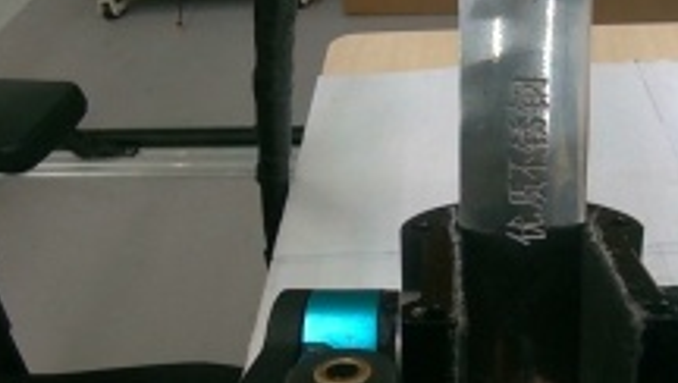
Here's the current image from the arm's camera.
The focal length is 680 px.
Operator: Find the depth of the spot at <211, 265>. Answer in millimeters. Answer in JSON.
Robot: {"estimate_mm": 1400}
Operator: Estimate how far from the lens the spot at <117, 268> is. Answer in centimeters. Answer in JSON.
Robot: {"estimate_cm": 143.2}
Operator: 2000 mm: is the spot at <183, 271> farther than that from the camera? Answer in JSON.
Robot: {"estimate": false}
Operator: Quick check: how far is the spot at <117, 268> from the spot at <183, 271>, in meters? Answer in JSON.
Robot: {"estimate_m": 0.139}
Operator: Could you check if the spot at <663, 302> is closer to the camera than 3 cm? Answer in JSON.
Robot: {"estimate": false}
